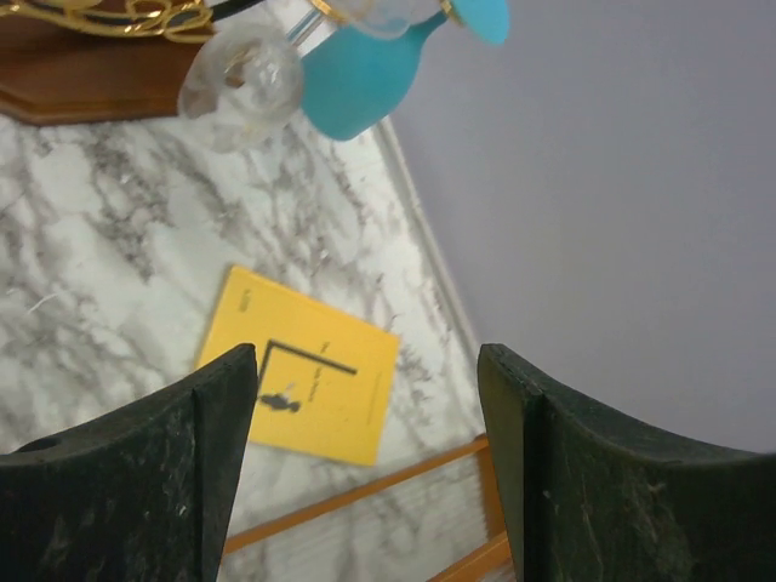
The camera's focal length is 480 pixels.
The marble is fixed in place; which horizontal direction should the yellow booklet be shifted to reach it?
Left.

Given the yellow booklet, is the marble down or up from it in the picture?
Up.

